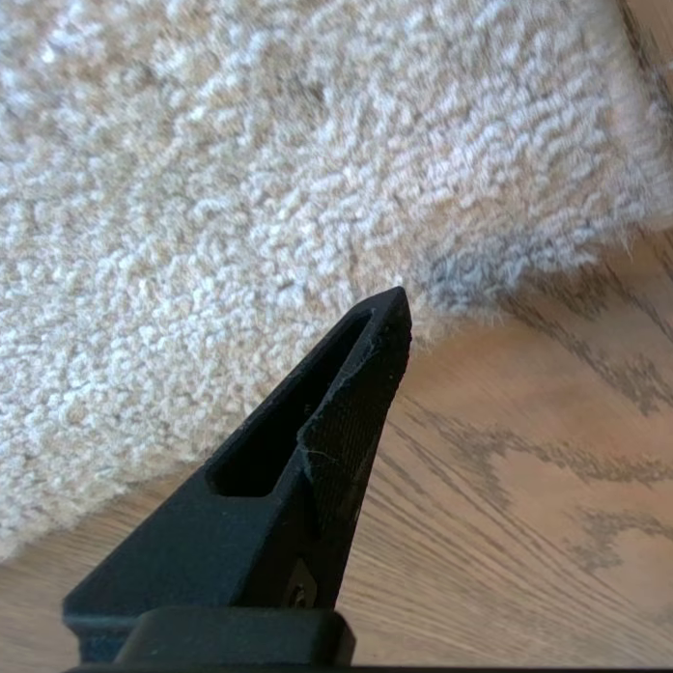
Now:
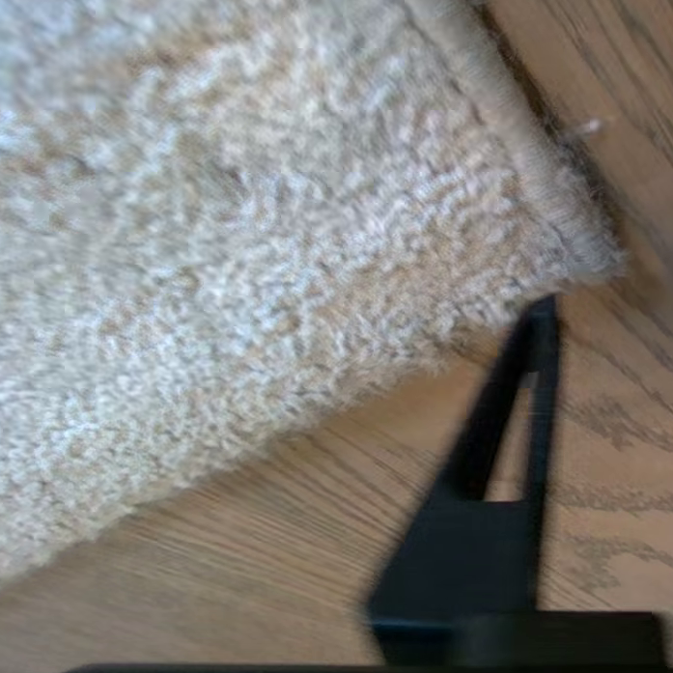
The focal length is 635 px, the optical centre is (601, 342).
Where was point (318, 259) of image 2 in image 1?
[392, 191]
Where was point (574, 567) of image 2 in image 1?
[579, 545]
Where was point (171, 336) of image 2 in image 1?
[210, 280]
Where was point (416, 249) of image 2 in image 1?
[500, 182]
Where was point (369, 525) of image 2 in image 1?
[378, 505]
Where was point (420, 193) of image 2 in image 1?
[515, 120]
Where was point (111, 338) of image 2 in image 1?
[141, 281]
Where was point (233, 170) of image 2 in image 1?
[316, 87]
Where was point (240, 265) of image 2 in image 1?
[304, 197]
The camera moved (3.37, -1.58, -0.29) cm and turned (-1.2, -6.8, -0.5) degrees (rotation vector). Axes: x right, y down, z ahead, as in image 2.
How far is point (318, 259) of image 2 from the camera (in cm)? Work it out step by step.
In image 1: (392, 191)
Lens distortion: small
Without the rotation = (392, 191) rotated by (1.2, 6.8, 0.5) degrees = (473, 180)
Parallax in x = 473 - 318 = 155 px
Pixels from centre = 473 - 601 = -128 px
Depth = (focal length × move right - pixels from centre × move ahead) / parallax = (635 × 3.37 - (-128) × (-0.29)) / 155 = (2139.95 - 37.12) / 155 = 2102.83 / 155 = 13.6 cm
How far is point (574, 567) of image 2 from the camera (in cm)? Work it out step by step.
In image 1: (579, 545)
Lens distortion: small
Without the rotation = (579, 545) rotated by (1.2, 6.8, 0.5) degrees = (653, 531)
Parallax in x = 653 - 574 = 79 px
Pixels from centre = 653 - 601 = 52 px
Depth = (focal length × move right - pixels from centre × move ahead) / parallax = (635 × 3.37 - 52 × (-0.29)) / 79 = (2139.95 - (-15.08)) / 79 = 2155.03 / 79 = 27.3 cm
